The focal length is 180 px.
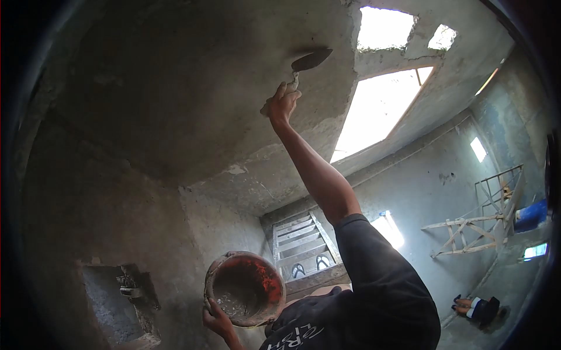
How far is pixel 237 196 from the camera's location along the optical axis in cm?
140.4

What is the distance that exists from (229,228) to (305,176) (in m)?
1.12

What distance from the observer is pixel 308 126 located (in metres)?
0.90

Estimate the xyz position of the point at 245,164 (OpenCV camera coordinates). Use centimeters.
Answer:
(-21.2, -5.8, 99.4)

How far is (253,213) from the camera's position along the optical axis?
223.0 cm

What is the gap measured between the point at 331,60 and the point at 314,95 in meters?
0.18

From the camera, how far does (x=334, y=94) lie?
0.71 metres

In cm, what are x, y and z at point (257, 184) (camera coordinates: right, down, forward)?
(-19.9, 7.5, 136.5)

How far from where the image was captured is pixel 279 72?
493mm

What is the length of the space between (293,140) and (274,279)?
1.720ft

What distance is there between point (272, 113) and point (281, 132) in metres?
0.05

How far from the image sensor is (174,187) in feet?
2.48

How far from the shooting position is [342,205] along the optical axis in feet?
1.09

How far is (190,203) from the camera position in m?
0.89

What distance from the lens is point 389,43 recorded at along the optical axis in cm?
54.9

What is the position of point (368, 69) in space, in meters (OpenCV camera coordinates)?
(0.375, -0.467, 0.629)
